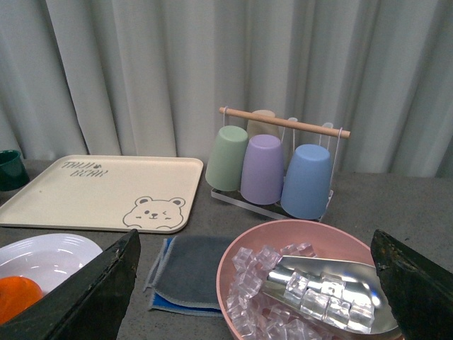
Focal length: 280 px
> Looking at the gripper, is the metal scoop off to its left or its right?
Right
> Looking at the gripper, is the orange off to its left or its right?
Left
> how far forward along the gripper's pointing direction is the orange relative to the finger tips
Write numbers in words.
Fifteen centimetres
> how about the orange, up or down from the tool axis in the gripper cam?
Down
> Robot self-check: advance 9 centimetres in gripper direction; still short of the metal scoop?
Yes
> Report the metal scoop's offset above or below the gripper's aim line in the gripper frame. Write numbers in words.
Eighteen centimetres down
